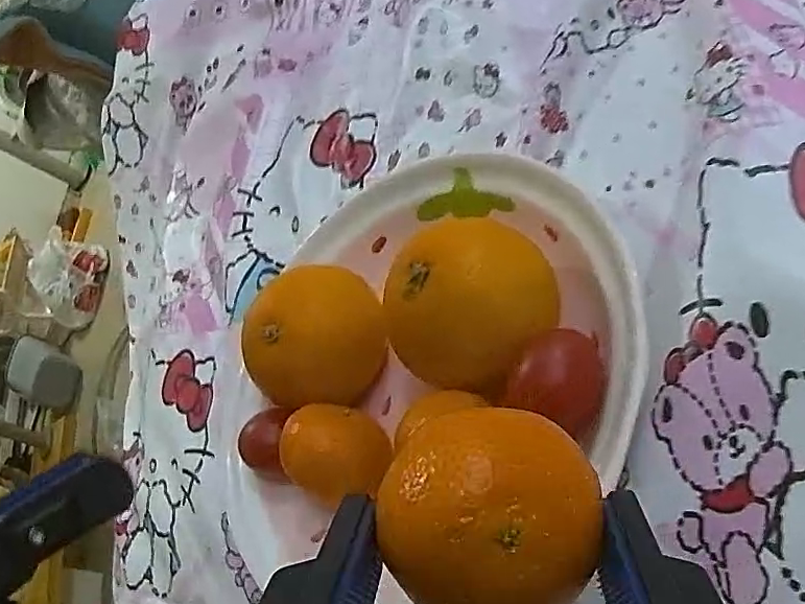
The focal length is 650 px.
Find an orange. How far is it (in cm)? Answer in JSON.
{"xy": [489, 516], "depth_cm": 10.3}
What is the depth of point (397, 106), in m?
0.320
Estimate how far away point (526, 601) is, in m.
0.104
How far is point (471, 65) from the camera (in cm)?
29.0
